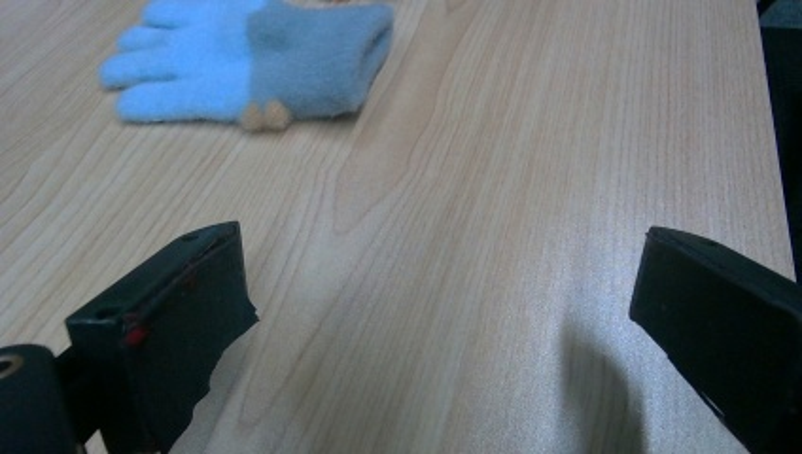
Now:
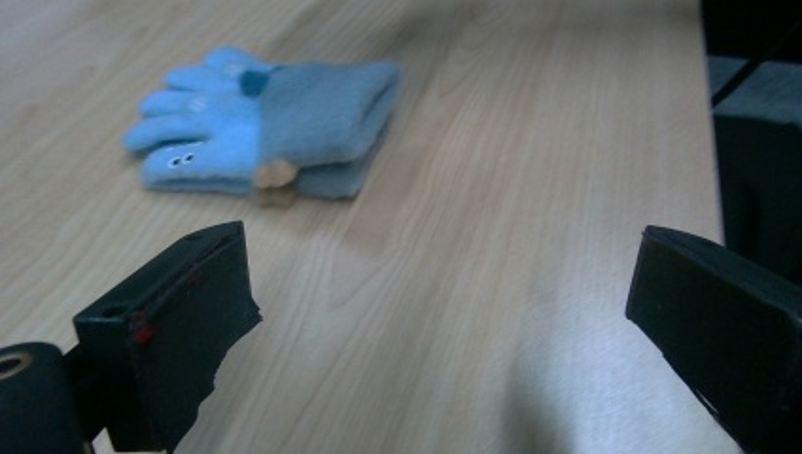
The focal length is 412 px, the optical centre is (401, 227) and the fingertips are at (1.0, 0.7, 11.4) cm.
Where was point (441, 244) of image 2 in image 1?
[456, 164]
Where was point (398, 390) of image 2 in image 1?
[413, 320]
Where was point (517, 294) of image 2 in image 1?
[544, 213]
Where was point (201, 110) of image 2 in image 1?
[183, 46]
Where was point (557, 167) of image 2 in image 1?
[583, 79]
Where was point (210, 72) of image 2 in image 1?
[192, 6]
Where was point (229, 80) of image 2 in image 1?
[214, 14]
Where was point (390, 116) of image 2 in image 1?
[392, 38]
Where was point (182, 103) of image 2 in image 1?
[162, 38]
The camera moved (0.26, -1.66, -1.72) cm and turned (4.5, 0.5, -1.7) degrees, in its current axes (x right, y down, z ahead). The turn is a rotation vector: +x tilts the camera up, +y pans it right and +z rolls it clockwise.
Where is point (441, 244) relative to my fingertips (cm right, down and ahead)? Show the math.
Match in image 1: (456, 164)
Lens distortion: small
Corrected for the turn = (456, 164) rotated by (-4.5, -0.5, 1.7) degrees = (453, 198)
Disparity in y = 198 − 244 = -46 px
Pixels from centre = 198 − 227 = -29 px
Depth = (focal length × move down − pixels from centre × move ahead) / disparity = (412 × (-1.66) − (-29) × (-1.72)) / (-46) = (-683.92 − 49.88) / (-46) = -733.8 / (-46) = 16.0 cm
Right of the camera = (x − centre x) × depth / focal length = (441 − 401) × 16.0 / 412 = 1.6 cm
Down from the camera = (y − centre y) × depth / focal length = (244 − 227) × 16.0 / 412 = 0.7 cm
From the fingertips = (right, down, depth) − fingertips = (1.6, 0.7, 16.0) − (1.0, 0.7, 11.4) = (0.6, 0.0, 4.6) cm
Between the fingers? no
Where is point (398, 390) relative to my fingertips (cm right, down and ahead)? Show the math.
Match in image 1: (413, 320)
Lens distortion: small
Corrected for the turn = (413, 320) rotated by (-4.5, -0.5, 1.7) degrees = (406, 355)
Disparity in y = 355 − 390 = -35 px
Pixels from centre = 355 − 227 = 128 px
Depth = (focal length × move down − pixels from centre × move ahead) / disparity = (412 × (-1.66) − 128 × (-1.72)) / (-35) = (-683.92 − (-220.16)) / (-35) = -463.76 / (-35) = 13.3 cm
Right of the camera = (x − centre x) × depth / focal length = (398 − 401) × 13.3 / 412 = -0.1 cm
Down from the camera = (y − centre y) × depth / focal length = (390 − 227) × 13.3 / 412 = 5.3 cm
From the fingertips = (right, down, depth) − fingertips = (-0.1, 5.3, 13.3) − (1.0, 0.7, 11.4) = (-1.1, 4.6, 1.9) cm
Between the fingers? no
